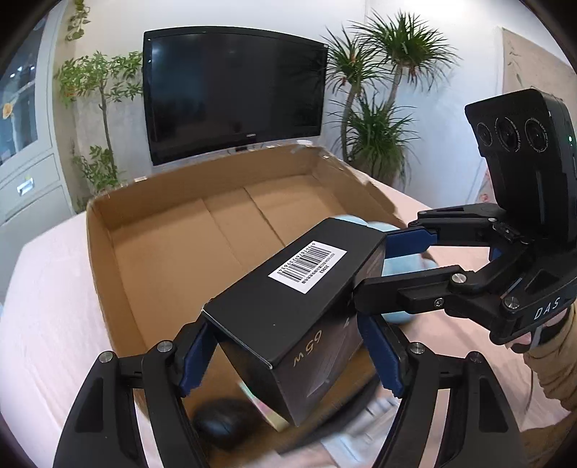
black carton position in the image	<289, 310>
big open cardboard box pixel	<105, 259>
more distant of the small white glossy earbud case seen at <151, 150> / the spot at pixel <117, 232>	not in view
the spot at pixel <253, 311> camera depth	8.7 cm
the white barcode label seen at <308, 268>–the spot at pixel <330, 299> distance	2.2 cm
